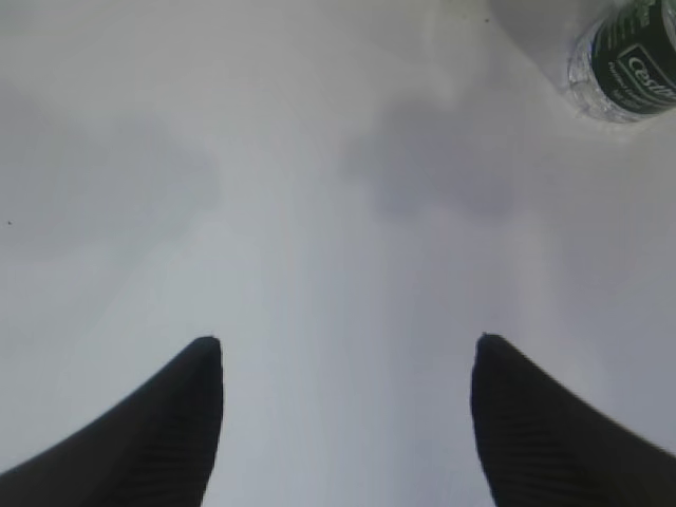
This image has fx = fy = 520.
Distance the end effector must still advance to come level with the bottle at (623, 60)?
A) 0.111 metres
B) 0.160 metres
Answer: B
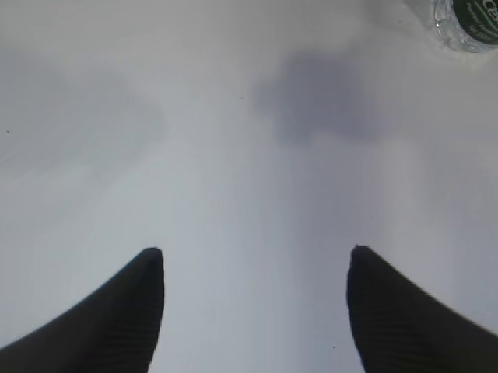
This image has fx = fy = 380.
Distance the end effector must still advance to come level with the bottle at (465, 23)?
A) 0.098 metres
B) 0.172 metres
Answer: B
